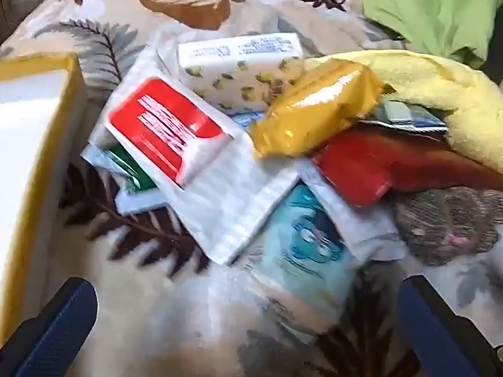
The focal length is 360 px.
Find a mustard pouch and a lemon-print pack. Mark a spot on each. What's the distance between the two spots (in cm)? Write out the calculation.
Mustard pouch: at (315, 113), depth ≈ 18.1 cm
Lemon-print pack: at (239, 69), depth ≈ 19.8 cm
Gap across the image ≈ 4.9 cm
Depth gap = 19.8 − 18.1 = 1.7 cm
Straight-line distance = √(gap across the image² + depth gap²) = √(4.9² + 1.7²) = 5.2 cm
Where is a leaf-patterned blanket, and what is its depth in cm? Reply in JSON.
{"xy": [205, 376], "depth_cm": 15.2}
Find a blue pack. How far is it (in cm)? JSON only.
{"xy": [307, 248], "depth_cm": 17.8}
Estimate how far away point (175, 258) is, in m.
0.199
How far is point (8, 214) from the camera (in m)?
0.199
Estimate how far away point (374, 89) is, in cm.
18.2
